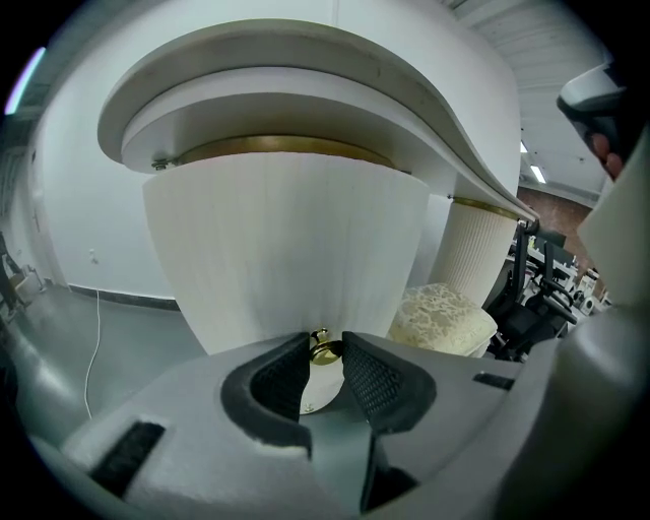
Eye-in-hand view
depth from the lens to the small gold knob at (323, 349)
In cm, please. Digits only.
10.1
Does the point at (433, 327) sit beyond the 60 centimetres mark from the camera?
No
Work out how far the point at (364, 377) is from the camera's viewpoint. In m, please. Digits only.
0.082
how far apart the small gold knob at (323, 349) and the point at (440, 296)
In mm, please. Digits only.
477
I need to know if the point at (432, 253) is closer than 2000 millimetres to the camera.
Yes
